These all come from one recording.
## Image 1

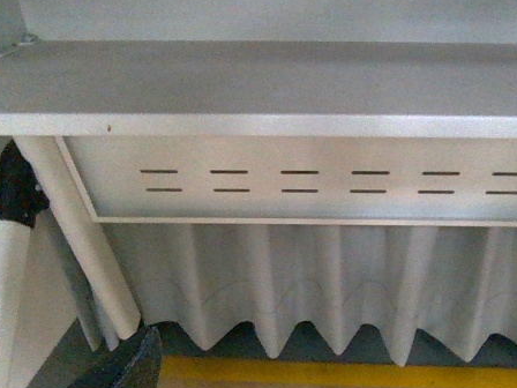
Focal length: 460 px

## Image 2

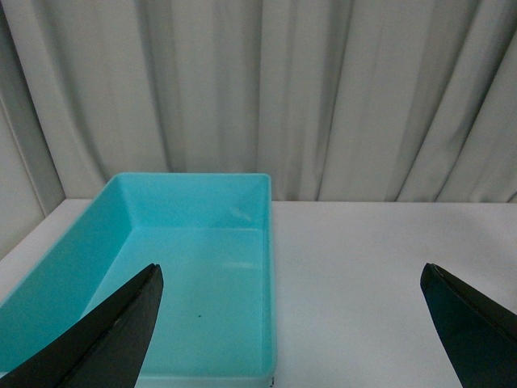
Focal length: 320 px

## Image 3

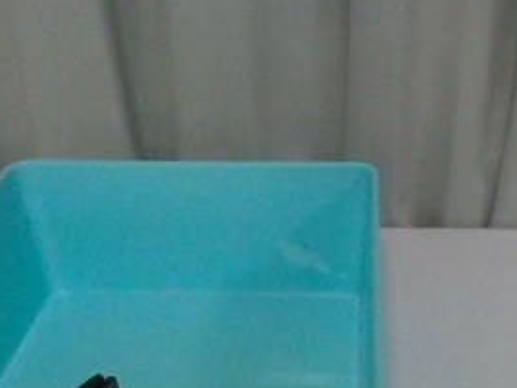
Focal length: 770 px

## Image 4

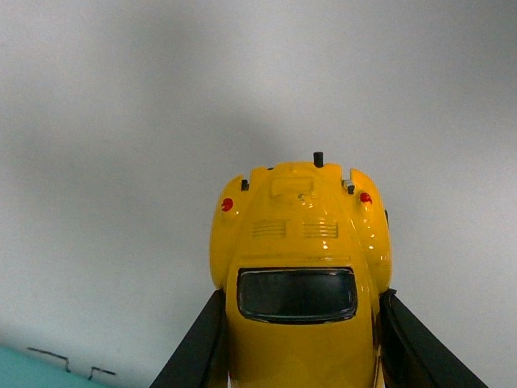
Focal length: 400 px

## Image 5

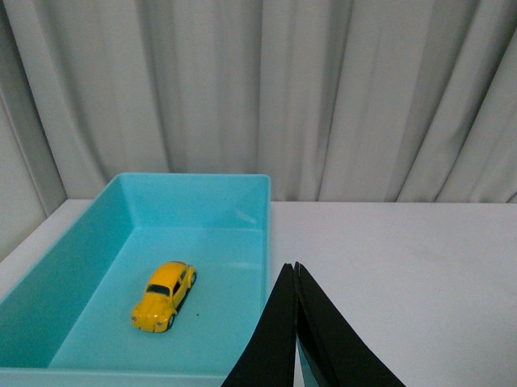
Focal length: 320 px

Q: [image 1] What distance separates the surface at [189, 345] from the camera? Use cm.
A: 81.9 centimeters
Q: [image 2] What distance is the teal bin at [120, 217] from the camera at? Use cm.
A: 51.6 centimeters
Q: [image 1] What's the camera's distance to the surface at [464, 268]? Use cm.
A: 70.7 centimeters
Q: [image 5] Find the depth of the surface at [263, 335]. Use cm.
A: 6.8 centimeters
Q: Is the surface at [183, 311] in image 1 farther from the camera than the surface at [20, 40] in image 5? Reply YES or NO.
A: YES
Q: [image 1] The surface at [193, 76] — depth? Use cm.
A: 45.6 centimeters
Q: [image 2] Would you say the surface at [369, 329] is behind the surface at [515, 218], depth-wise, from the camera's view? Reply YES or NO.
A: NO
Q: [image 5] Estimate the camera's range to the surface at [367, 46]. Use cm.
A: 46.3 centimeters
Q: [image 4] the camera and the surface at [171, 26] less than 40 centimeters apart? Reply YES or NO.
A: YES
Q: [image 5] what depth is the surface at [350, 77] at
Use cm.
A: 48.6 centimeters
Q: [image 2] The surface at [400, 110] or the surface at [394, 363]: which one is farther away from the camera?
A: the surface at [400, 110]
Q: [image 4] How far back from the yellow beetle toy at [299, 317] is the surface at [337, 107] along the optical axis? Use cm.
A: 10.2 centimeters
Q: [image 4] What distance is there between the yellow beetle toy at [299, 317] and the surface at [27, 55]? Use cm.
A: 20.8 centimeters
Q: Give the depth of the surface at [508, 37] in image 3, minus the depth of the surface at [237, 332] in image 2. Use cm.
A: 14.8 centimeters
